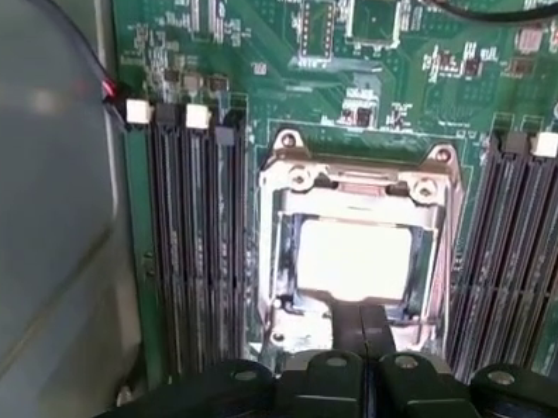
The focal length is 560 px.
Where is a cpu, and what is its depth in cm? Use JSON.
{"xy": [352, 256], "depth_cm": 21.6}
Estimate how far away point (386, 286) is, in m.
0.221
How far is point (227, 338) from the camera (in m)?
0.250
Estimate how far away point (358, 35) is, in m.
0.188
